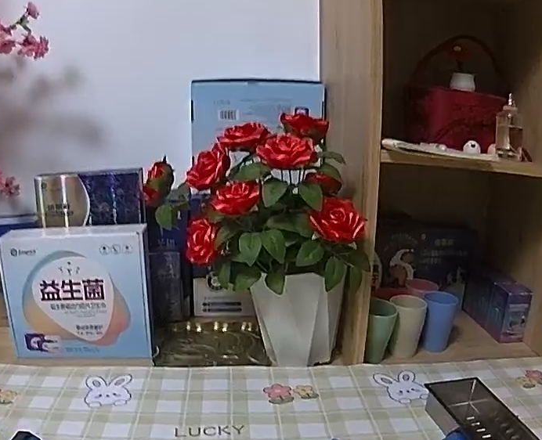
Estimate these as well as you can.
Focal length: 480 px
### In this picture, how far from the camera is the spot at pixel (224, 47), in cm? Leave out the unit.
102.1

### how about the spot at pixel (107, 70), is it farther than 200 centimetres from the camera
No.

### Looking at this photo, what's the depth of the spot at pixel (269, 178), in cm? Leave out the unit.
66.3

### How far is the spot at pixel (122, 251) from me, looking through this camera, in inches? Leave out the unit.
31.2

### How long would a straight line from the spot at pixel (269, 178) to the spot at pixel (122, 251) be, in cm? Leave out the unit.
30.2

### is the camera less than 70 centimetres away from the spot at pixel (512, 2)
No.

